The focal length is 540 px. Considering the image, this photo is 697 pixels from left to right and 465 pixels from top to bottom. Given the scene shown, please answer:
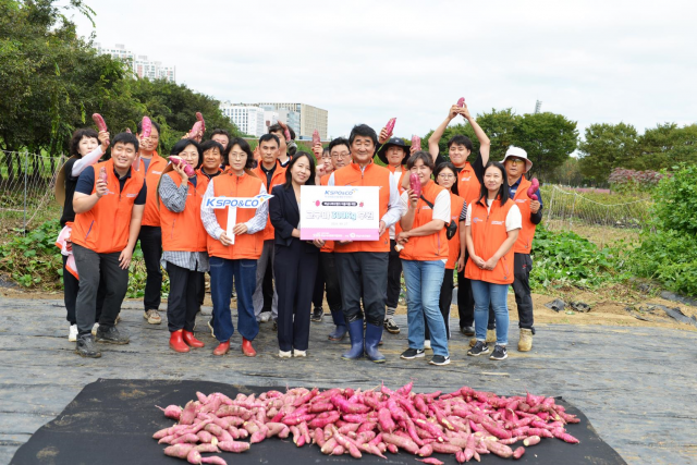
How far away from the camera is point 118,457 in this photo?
10.00 ft

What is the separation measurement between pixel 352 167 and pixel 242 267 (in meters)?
1.38

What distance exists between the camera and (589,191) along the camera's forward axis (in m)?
26.2

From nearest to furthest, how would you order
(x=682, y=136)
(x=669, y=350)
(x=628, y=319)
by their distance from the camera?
(x=669, y=350) → (x=628, y=319) → (x=682, y=136)

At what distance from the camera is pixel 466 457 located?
319 centimetres

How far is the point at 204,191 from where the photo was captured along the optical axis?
5277 millimetres

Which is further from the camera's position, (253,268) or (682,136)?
(682,136)

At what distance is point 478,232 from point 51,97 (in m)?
13.1

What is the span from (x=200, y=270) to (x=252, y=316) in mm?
665

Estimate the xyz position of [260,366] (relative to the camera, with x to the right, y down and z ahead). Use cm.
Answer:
(-78, 119, 481)

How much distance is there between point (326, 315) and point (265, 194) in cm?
247

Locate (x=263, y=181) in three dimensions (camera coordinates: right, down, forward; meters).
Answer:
(-0.90, -0.54, 5.70)

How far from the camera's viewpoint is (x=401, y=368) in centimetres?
490

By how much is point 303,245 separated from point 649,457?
10.2ft

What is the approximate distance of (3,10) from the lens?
14.0 meters

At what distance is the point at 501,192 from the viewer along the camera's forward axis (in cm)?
512

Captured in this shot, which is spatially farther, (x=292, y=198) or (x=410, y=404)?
(x=292, y=198)

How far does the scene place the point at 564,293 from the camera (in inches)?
355

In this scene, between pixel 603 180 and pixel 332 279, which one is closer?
pixel 332 279

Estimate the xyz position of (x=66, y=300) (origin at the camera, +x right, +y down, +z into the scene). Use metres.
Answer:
(-2.70, 0.65, 5.21)

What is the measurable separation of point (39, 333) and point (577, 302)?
7.15 metres

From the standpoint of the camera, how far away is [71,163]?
514cm

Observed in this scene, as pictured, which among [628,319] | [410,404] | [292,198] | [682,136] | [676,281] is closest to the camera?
[410,404]
